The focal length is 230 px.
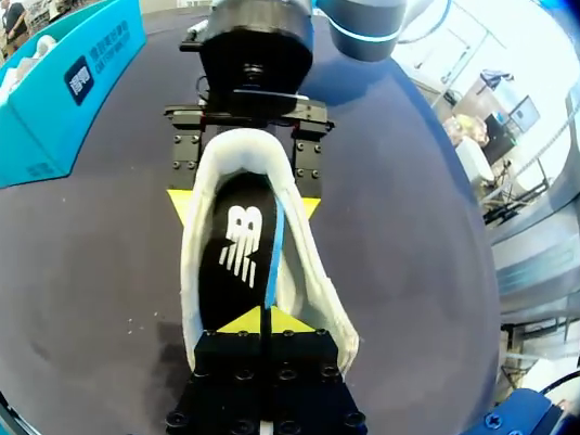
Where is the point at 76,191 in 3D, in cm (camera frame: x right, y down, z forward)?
(-24.0, -3.1, 17.5)

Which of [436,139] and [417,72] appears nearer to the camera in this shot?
[436,139]

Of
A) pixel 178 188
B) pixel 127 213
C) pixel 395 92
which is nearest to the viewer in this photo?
pixel 178 188

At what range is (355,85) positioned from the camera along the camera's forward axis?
358mm

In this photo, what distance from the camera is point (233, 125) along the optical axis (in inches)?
6.89

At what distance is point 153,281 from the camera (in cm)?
17.0

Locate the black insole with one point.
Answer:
(242,259)

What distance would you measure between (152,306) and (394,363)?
0.804 ft

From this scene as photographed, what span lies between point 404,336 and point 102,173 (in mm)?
383

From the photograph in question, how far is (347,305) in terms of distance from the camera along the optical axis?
203 mm

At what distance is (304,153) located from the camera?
0.172m

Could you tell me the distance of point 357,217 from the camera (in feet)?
0.798

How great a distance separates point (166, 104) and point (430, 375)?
1.593 feet

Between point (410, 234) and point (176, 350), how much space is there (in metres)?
0.278

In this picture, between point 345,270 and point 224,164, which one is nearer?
point 224,164

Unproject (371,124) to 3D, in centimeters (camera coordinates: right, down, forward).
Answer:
(12.8, -14.2, 31.8)

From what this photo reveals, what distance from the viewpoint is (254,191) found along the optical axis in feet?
0.428

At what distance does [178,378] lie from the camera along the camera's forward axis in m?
0.142
